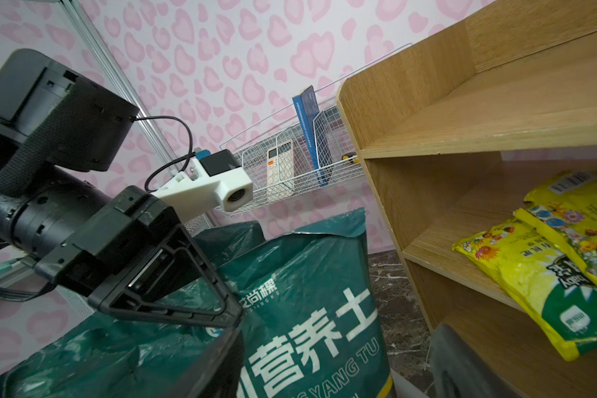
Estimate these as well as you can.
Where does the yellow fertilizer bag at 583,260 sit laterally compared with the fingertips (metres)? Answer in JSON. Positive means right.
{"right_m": 0.189}

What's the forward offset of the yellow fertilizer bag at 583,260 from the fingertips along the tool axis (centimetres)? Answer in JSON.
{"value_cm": 9.0}

